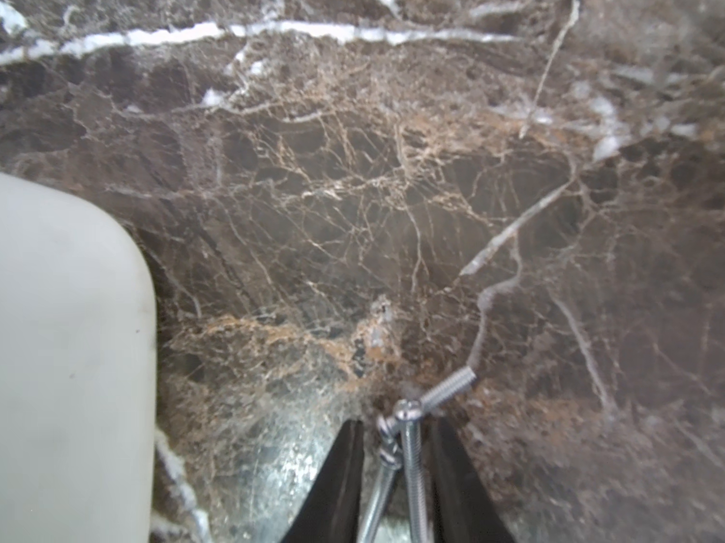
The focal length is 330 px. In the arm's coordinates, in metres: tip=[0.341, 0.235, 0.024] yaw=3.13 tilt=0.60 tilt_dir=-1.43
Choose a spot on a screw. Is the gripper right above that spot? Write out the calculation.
Screw: at (409, 413)
Spot straight below the gripper: (394, 432)
Error right in the picture ~ 0.004 m
Error up in the picture ~ 0.006 m
Picture right, in the arm's axes = (cos(yaw), sin(yaw)) = (cos(3.13), sin(3.13)) = (-1.000, 0.012)
Picture up, in the arm's axes = (-sin(yaw), cos(yaw)) = (-0.012, -1.000)
Move = error right * picture right + error up * picture up = 0.004 * (-1.000, 0.012) + 0.006 * (-0.012, -1.000) = (-0.004, -0.006) m
Target = tip + move = (0.341, 0.235) + (-0.004, -0.006) = (0.337, 0.229) m
Distance to move = sqrt((-0.004)**2 + (-0.006)**2) = 0.007 m
Lined up (within 0.02 m)? 0.007 < 0.02, so yes
